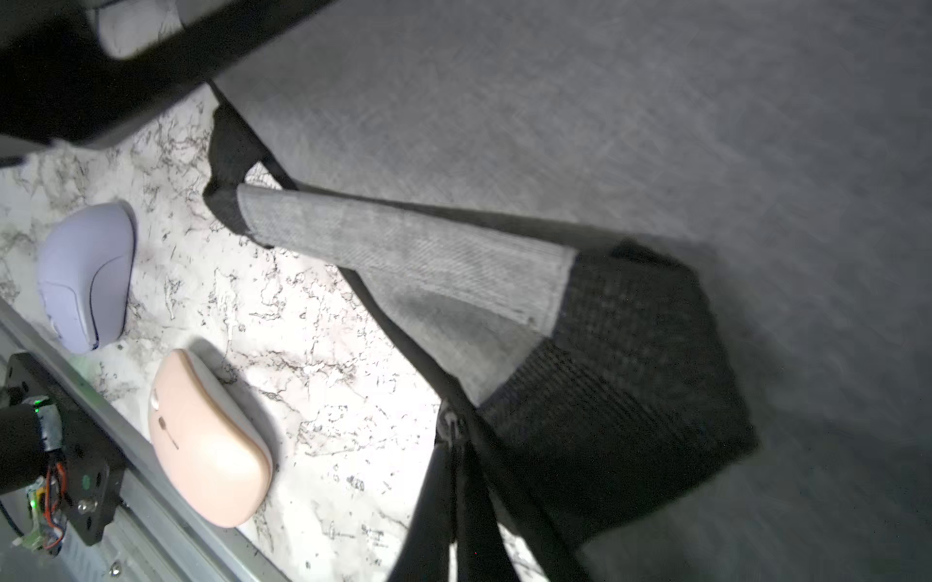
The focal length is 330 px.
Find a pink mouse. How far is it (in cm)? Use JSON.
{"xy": [206, 438], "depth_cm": 18.1}
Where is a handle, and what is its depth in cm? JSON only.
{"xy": [402, 251], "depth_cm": 9.1}
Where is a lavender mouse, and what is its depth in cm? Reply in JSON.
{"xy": [86, 276], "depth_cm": 23.3}
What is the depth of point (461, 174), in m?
0.09
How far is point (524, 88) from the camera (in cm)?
8.5
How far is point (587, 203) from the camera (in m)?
0.08
